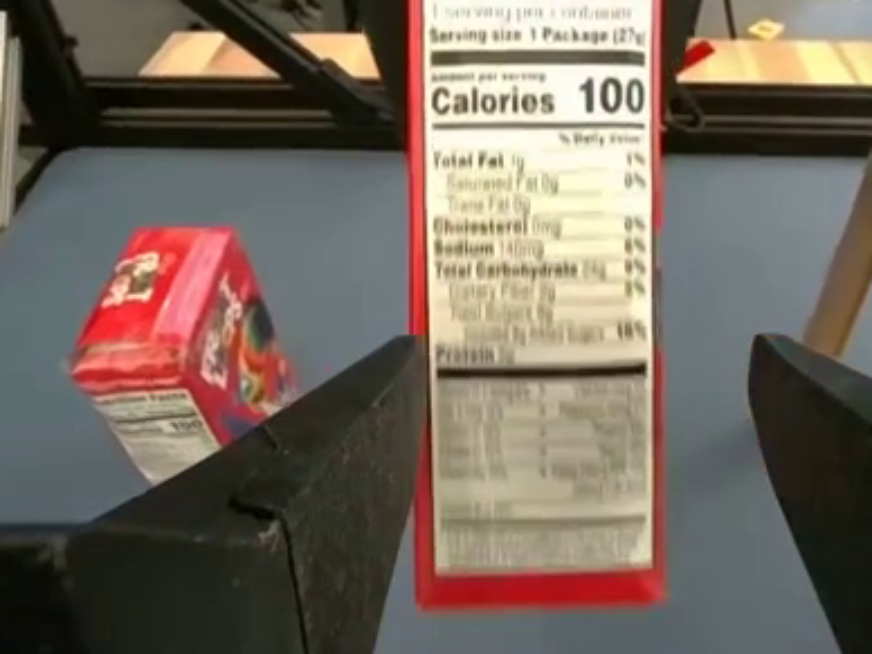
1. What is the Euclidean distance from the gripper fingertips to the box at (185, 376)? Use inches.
My estimate: 7.7 inches.
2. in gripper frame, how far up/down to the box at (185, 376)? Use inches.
Move the gripper 2.9 inches down.
